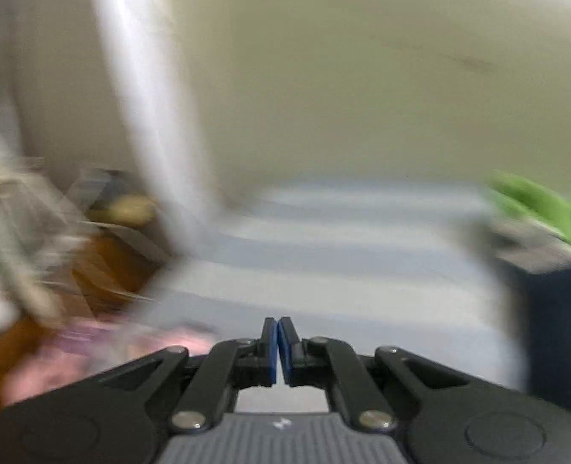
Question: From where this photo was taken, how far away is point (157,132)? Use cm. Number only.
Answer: 58.2

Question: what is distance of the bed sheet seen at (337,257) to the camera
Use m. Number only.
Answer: 0.438

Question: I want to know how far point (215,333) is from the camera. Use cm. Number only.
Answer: 35.0

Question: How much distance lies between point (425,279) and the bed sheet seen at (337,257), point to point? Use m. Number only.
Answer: 0.129

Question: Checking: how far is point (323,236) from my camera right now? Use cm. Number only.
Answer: 49.5

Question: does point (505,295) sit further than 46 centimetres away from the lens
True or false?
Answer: False.

